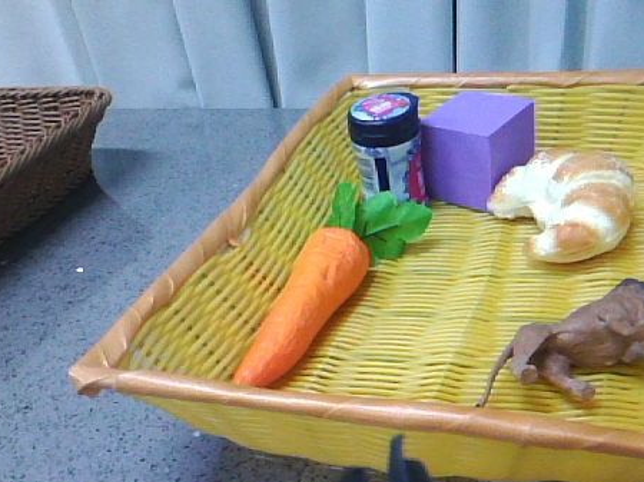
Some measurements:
Split the photo with one vertical cut so the carrot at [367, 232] and the croissant land in different parts: is the croissant in the left or right part?
Right
Keeping the croissant visible while masking the dark-lidded jar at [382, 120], from which side of the image should a card slide in: right or left?
Left
To widen the gap between the purple block at [478, 136] and the carrot by nudging only the carrot, which side of the carrot do you touch, right or left, in the camera's view?
Right
To set a block down between the brown toy animal and the dark-lidded jar in the image, which side of the dark-lidded jar should it go on, right or left?
Right
After mirroring the image top-to-bottom, which would appear higher, the carrot or the brown toy animal?
The brown toy animal
